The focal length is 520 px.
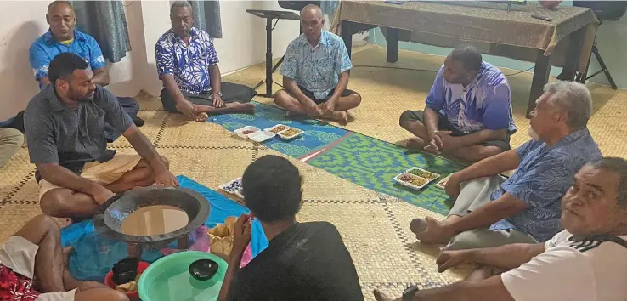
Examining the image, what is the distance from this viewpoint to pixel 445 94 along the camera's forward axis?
330cm

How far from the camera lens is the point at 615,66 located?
4.92m

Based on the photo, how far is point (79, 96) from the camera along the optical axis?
7.51 feet

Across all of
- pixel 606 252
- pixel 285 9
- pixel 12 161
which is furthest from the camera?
pixel 285 9

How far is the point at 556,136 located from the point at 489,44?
8.88 feet

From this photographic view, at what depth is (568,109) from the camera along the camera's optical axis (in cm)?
206

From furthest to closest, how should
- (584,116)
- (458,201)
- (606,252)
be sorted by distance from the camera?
(458,201) → (584,116) → (606,252)

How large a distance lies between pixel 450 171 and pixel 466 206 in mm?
688

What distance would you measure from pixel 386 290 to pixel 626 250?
994 mm

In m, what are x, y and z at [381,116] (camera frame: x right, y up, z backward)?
(0.54, 0.27, -4.12)

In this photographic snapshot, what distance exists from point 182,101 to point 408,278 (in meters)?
2.37

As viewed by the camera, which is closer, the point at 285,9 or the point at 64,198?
the point at 64,198

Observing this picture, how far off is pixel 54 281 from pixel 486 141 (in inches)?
96.0

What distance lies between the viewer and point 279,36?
221 inches

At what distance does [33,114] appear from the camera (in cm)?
225

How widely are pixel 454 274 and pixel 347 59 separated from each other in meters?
2.23

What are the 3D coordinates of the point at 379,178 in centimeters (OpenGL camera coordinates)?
(39, -16, -307)

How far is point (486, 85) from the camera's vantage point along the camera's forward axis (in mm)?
3049

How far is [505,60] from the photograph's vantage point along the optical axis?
5496mm

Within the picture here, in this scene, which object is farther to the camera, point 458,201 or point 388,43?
point 388,43

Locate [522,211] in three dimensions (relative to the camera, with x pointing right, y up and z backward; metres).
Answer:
(0.87, -0.25, -2.17)

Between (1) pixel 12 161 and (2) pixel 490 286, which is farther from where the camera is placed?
(1) pixel 12 161

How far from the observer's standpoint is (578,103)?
2051 mm
